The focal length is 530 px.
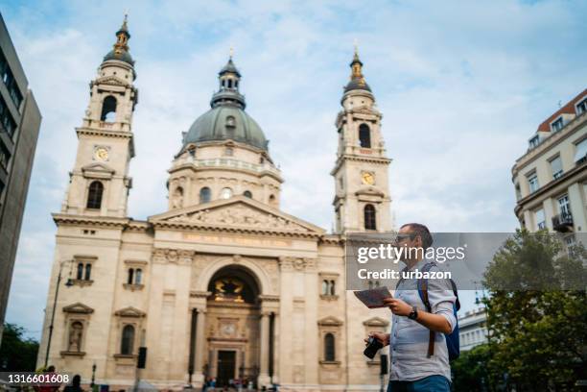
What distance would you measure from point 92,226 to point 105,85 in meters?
12.9

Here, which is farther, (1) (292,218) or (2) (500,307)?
(1) (292,218)

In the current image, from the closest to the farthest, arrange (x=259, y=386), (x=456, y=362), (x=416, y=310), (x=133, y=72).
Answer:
1. (x=416, y=310)
2. (x=259, y=386)
3. (x=133, y=72)
4. (x=456, y=362)

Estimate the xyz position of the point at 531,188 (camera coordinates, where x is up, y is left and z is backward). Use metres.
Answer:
(0.44, -14.46, -31.98)

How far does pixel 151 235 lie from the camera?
40375mm

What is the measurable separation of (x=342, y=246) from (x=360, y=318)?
607cm

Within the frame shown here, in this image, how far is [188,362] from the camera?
38.0 m

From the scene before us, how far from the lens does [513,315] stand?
23109 millimetres

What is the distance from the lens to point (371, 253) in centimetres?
593

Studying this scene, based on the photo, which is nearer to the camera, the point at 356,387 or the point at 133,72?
the point at 356,387

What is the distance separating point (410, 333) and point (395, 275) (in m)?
1.30

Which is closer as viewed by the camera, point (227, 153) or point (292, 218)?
point (292, 218)

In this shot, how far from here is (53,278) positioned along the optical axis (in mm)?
37344

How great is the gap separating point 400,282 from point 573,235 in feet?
80.9

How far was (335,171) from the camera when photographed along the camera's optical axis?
165ft

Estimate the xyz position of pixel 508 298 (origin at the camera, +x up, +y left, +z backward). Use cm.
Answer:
(-453, -955, -2338)

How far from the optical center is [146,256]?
39.8m

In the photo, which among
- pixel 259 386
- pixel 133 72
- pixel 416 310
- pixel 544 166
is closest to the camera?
pixel 416 310

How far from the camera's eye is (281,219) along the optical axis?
140 ft

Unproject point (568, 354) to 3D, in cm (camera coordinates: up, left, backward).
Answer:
(-650, -1132, -2172)

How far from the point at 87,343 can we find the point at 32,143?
14.0 meters

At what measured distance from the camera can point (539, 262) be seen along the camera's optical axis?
2219 cm

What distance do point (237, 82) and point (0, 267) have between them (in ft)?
131
